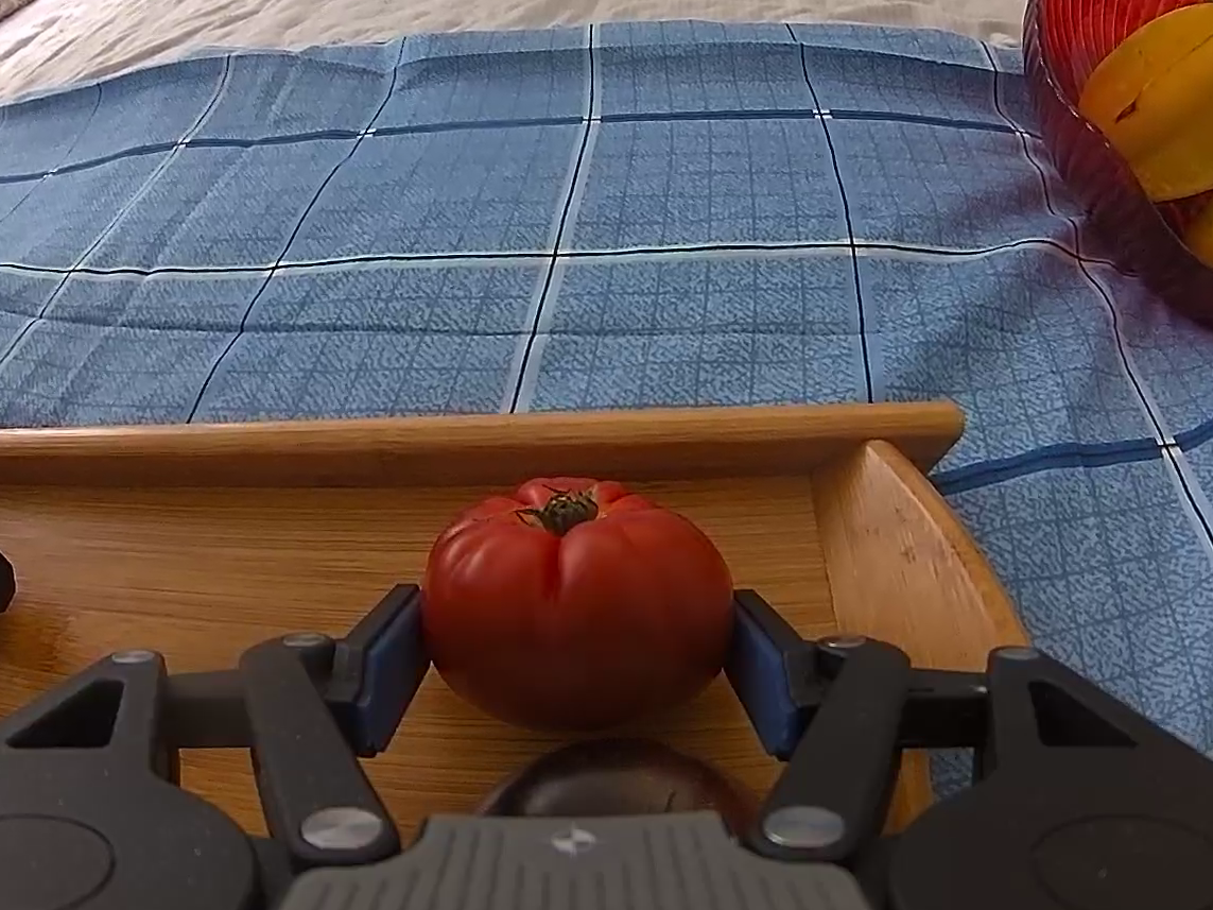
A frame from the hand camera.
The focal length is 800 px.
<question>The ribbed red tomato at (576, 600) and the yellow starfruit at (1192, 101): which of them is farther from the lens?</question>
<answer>yellow starfruit</answer>
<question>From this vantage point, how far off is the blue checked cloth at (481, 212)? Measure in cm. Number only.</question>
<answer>30.7</answer>
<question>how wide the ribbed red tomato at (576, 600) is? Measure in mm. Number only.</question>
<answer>51</answer>
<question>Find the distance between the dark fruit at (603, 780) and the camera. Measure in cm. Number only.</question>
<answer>12.0</answer>
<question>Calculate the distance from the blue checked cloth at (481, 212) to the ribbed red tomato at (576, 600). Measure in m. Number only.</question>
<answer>0.221</answer>
